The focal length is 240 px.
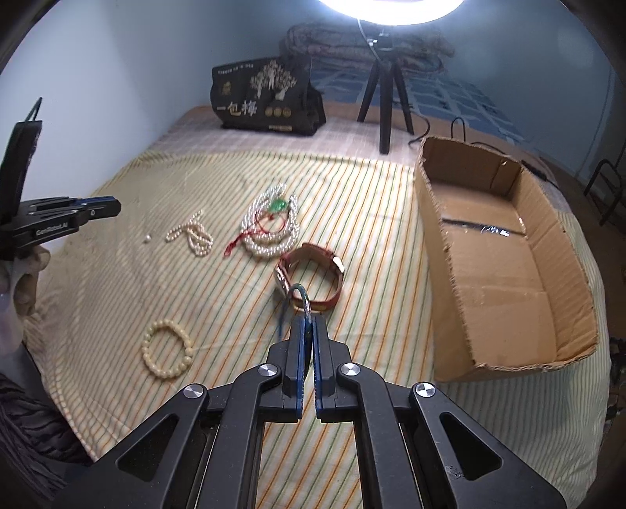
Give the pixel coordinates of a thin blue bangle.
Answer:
(304, 297)

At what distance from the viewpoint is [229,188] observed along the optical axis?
0.31 meters

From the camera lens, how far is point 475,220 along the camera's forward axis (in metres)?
0.23

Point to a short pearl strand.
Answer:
(192, 235)

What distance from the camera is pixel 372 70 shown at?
0.983 ft

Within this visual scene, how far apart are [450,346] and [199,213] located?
298mm

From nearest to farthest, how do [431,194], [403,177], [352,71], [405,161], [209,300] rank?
[431,194] → [209,300] → [403,177] → [405,161] → [352,71]

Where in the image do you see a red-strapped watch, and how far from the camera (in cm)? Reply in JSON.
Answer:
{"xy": [313, 278], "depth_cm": 21.3}

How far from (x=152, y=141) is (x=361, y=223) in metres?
0.57

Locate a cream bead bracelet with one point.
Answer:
[168,349]

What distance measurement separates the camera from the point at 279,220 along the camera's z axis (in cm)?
25.9

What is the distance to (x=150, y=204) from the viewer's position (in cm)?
30.6

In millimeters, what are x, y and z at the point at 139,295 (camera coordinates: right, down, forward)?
(-188, 40, 218)

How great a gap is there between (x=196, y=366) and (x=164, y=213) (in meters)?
0.22

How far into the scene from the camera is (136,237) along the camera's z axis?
270 mm

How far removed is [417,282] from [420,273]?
0.034 feet

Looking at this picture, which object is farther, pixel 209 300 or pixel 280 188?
pixel 280 188

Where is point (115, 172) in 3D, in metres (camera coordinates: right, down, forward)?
(-0.444, -0.201, 0.393)

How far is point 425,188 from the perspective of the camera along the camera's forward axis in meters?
0.19

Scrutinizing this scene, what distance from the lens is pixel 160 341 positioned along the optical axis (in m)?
0.19

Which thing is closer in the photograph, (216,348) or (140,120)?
(216,348)
